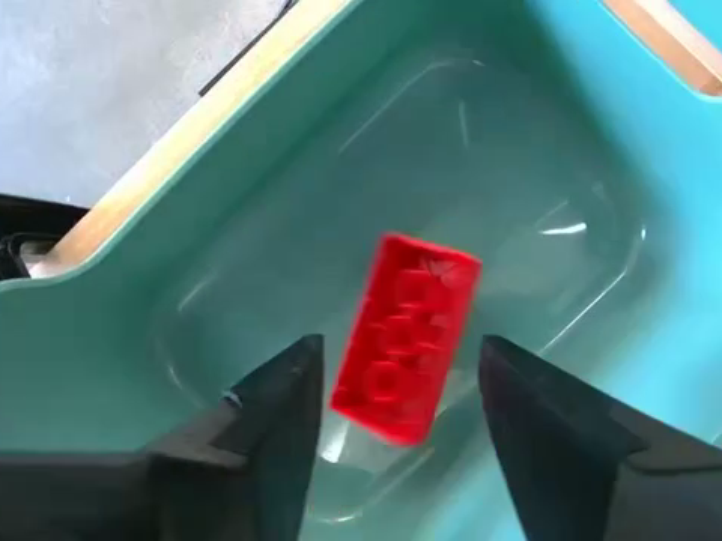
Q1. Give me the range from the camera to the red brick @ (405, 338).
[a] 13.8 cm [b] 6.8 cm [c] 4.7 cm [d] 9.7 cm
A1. a

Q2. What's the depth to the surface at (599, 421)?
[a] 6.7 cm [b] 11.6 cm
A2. a

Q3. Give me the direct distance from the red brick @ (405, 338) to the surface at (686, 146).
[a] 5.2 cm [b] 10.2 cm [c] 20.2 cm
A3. b

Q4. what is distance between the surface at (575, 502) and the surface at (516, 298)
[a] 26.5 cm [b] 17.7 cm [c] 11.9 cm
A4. c

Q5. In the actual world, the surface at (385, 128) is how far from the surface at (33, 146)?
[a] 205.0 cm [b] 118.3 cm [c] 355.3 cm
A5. b

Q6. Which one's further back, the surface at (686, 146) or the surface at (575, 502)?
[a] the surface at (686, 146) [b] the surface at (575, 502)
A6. a

